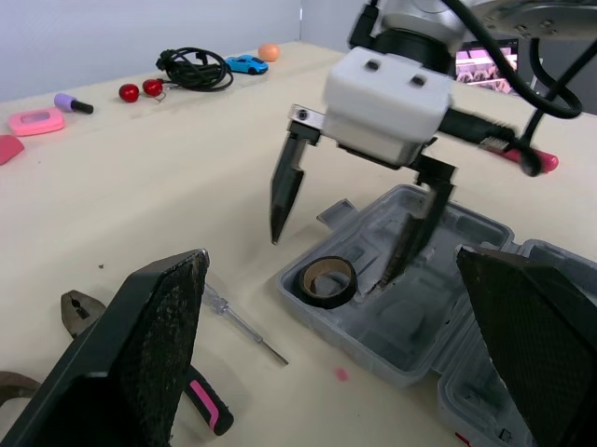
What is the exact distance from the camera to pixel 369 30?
0.202 meters

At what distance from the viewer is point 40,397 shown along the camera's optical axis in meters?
0.054

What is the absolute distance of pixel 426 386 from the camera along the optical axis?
22.4 centimetres

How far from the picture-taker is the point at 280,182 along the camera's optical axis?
23.7 centimetres

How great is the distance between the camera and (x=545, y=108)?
0.585 feet

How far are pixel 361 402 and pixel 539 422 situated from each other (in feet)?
0.540

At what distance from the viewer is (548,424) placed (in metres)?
0.066

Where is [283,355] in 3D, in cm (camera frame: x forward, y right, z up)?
(24.0, -1.1, -8.8)

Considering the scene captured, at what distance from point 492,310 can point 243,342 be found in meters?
0.190

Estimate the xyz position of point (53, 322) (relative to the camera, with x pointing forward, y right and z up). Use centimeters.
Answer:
(24.9, -16.7, -7.0)

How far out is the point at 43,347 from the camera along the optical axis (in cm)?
23.2

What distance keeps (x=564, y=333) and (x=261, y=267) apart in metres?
0.251

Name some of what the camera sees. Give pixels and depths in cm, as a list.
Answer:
- tape roll (330, 282): 28.1 cm

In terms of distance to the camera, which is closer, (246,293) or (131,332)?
(131,332)

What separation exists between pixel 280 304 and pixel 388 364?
8.9cm

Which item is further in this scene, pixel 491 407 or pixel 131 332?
pixel 491 407

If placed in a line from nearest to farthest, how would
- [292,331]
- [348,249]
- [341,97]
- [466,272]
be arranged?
[466,272] → [341,97] → [292,331] → [348,249]

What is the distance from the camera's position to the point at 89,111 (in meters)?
0.541
